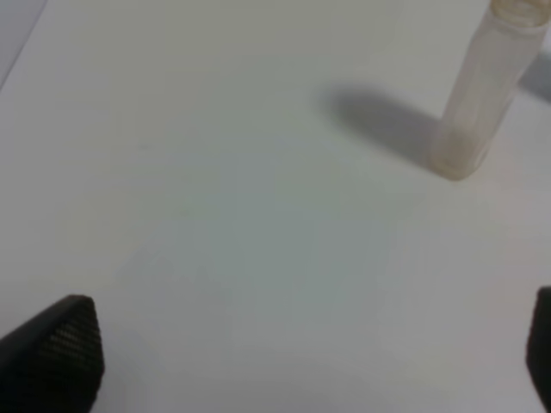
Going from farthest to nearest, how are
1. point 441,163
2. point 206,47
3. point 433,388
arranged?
point 206,47 → point 441,163 → point 433,388

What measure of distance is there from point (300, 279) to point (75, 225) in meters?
0.160

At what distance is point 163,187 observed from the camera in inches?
15.26

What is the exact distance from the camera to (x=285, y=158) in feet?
1.342

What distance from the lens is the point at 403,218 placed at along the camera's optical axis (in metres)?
0.373

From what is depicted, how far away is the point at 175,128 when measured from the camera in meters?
0.428

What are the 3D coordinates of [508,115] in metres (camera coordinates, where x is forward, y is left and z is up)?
(0.447, -0.198, 0.074)

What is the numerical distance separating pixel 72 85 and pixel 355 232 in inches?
11.04

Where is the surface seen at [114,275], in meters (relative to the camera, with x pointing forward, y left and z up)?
(0.338, 0.103, -0.046)

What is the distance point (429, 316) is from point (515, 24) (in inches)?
7.27

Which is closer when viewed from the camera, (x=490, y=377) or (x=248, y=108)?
(x=490, y=377)

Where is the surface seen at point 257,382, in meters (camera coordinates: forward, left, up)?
(0.295, 0.009, -0.100)

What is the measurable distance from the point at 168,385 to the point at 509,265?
23.0cm

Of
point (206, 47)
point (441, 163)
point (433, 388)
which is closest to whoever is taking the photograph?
point (433, 388)

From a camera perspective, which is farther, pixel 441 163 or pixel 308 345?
pixel 441 163

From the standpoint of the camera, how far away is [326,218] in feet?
1.220

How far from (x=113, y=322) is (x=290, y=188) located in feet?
0.508

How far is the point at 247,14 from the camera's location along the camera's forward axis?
1.777ft

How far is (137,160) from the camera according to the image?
1.329ft

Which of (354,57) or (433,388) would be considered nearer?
(433,388)

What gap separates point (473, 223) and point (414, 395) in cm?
13.6

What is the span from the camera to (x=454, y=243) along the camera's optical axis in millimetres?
360

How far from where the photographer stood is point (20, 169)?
1.303 ft
